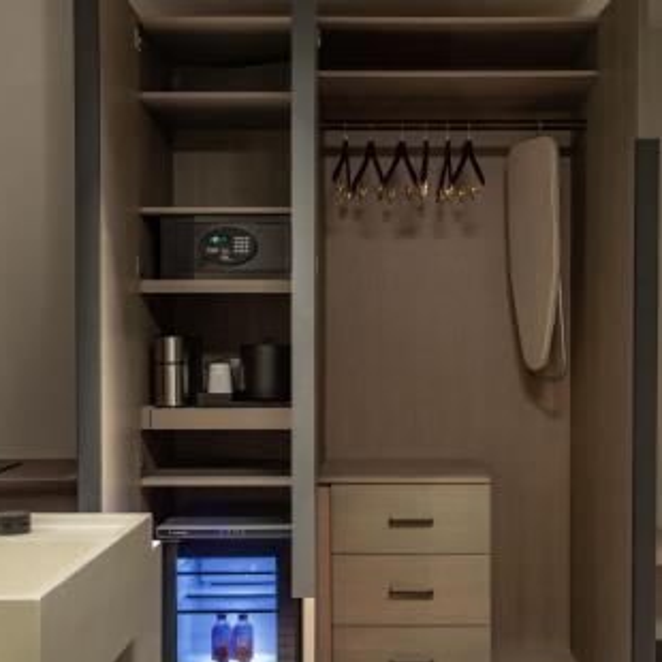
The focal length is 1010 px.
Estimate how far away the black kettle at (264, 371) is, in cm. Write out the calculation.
Edges: (265, 341), (264, 401)
Physical size ≈ 17.9 cm
Size in the image = √((265 − 264)² + (401 − 341)²) = 60 px
Depth = focal length × physical size / size in the image = 1010 × 17.9 / 60 = 301.3 cm
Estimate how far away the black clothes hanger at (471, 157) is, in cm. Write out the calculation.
Edges: (468, 124), (458, 184)
Physical size ≈ 20.5 cm
Size in the image = √((468 − 458)² + (184 − 124)²) = 61 px
Depth = focal length × physical size / size in the image = 1010 × 20.5 / 61 = 339.4 cm
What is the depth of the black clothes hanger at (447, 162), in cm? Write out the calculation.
Edges: (450, 123), (443, 200)
Physical size ≈ 26.3 cm
Size in the image = √((450 − 443)² + (200 − 123)²) = 77 px
Depth = focal length × physical size / size in the image = 1010 × 26.3 / 77 = 345.0 cm
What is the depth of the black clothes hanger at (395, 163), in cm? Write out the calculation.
Edges: (404, 139), (404, 193)
Physical size ≈ 18.3 cm
Size in the image = 193 − 139 = 54 px
Depth = focal length × physical size / size in the image = 1010 × 18.3 / 54 = 342.3 cm
